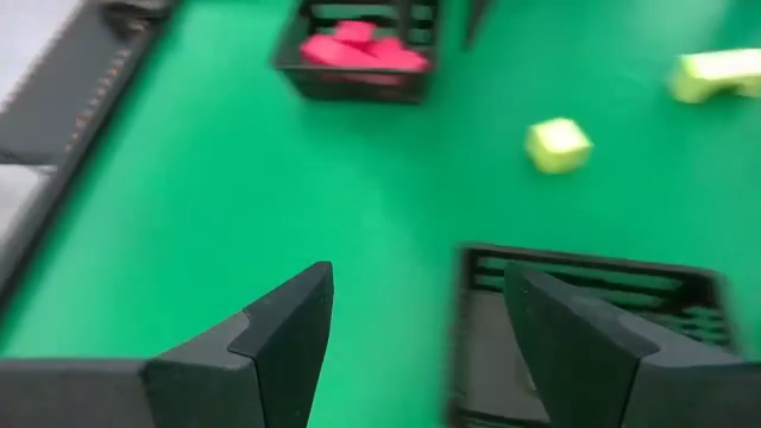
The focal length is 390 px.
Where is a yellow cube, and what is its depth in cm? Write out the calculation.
Position in the image: (559, 146)
Endpoints: (546, 121), (570, 169)
Apparent size = sqrt((570 - 546)^2 + (169 - 121)^2) = 54 px
Actual size ≈ 4.6 cm
Distance = focal length * actual size / apparent size = 390 * 4.6 / 54 = 33.2 cm
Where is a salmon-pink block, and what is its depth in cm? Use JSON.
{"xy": [352, 33], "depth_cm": 39.4}
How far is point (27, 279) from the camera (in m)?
0.33
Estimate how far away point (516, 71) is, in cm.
39.3
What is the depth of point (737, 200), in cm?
30.2
